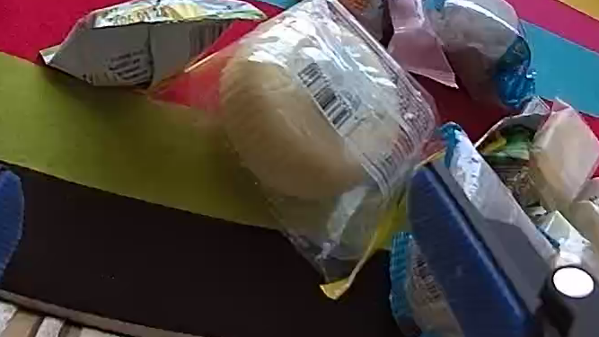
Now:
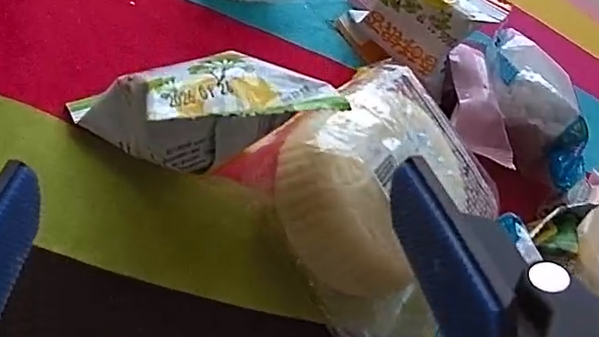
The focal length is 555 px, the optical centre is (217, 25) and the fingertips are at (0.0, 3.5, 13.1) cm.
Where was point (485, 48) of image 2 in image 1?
out of view
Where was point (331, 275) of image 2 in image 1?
[273, 174]
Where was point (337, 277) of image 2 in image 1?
[278, 176]
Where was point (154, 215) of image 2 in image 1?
[117, 137]
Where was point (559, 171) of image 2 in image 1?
[506, 90]
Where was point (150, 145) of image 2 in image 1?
[104, 68]
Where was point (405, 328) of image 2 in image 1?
[357, 231]
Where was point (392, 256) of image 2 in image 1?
[328, 155]
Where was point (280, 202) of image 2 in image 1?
[225, 119]
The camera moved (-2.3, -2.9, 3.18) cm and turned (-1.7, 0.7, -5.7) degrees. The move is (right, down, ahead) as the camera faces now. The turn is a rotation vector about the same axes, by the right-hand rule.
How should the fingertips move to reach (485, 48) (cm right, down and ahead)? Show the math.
In image 1: out of view, so can't triangulate
Depth ≈ 25.7 cm
Right of the camera ≈ 13.6 cm
Down from the camera ≈ 1.2 cm
From the fingertips = (right, down, depth) - fingertips = (13.6, 1.2, 25.7) - (0.0, 3.5, 13.1) = (13.6, -2.3, 12.6) cm
Would closing now pinch that exact spot? no
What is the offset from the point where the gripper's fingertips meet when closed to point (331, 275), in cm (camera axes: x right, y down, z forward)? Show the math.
In image 1: (273, 174)
Lens distortion: too large to triangulate
Depth ≈ 15.5 cm
Right of the camera ≈ 3.5 cm
Down from the camera ≈ 7.7 cm
From the fingertips = (right, down, depth) - fingertips = (3.5, 7.7, 15.5) - (0.0, 3.5, 13.1) = (3.5, 4.2, 2.4) cm
Would closing now pinch that exact spot? no
